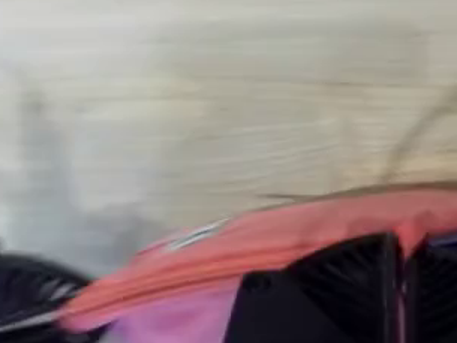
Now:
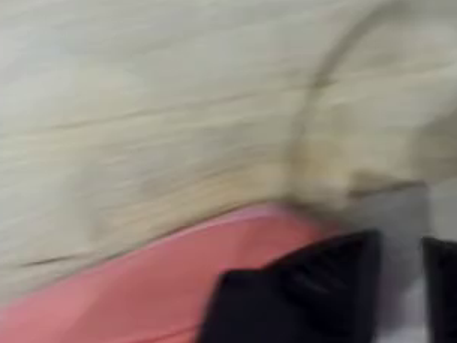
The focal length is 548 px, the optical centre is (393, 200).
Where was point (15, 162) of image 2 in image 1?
[278, 105]
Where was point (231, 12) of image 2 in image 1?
out of view
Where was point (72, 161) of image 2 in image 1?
[328, 114]
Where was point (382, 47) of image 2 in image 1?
out of view
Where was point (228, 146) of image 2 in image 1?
out of view
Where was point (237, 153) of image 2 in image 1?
out of view
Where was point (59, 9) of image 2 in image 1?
out of view
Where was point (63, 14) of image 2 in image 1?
out of view
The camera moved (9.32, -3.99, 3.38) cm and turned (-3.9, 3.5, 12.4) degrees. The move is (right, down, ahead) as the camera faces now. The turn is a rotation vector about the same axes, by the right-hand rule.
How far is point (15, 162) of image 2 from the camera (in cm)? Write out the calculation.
Match in image 1: (278, 105)
Lens distortion: small
Corrected for the turn = (278, 105) rotated by (3.9, -3.5, -12.4) degrees = (219, 96)
Shift in x = 219 - 15 = 204 px
Pixels from centre = 219 - 393 = -174 px
Depth = (focal length * move right - pixels from centre * move ahead) / shift = (548 * 9.32 - (-174) * 3.38) / 204 = (5107.36 - (-588.12)) / 204 = 5695.48 / 204 = 27.9 cm
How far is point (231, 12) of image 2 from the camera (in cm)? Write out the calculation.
Match in image 1: out of view, so can't triangulate
Estimated depth ≈ 25.8 cm
